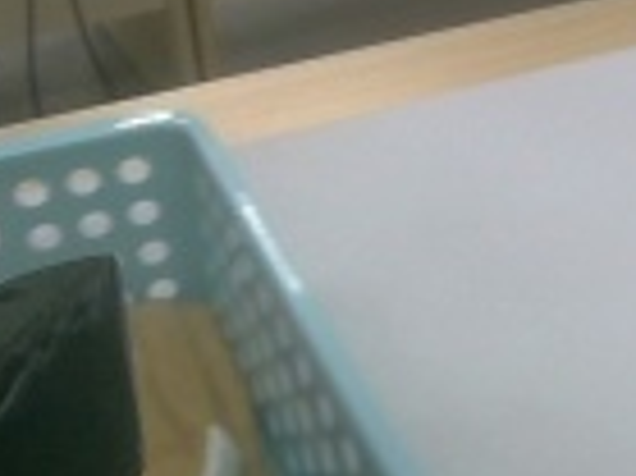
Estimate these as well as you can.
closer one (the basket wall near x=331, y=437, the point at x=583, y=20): The basket wall near x=331, y=437.
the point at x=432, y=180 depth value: 429 mm.
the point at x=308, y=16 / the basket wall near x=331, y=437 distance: 1789 mm.
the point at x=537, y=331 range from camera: 352 mm.
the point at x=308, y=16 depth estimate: 1960 mm.
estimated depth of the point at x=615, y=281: 371 mm.
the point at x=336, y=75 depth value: 553 mm.
